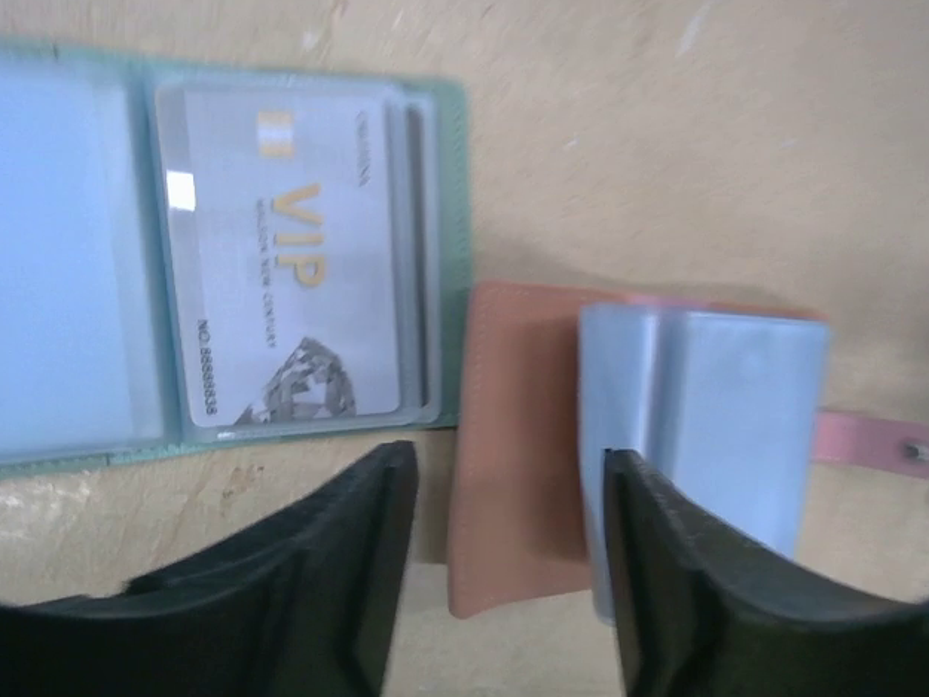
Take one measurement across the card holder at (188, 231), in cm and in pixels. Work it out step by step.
Physical size ≈ 10.0 cm
Opposite edges: (186, 64), (186, 452)
Apparent size = 452 - 64 = 388 px
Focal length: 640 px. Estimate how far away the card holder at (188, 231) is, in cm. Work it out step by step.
Depth = focal length × physical size / apparent size = 640 × 10.0 / 388 = 16.5 cm
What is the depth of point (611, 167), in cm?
21.8
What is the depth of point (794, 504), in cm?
24.8
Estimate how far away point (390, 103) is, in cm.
16.9
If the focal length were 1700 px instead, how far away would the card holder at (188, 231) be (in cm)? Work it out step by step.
Depth = focal length × physical size / apparent size = 1700 × 10.0 / 388 = 43.8 cm
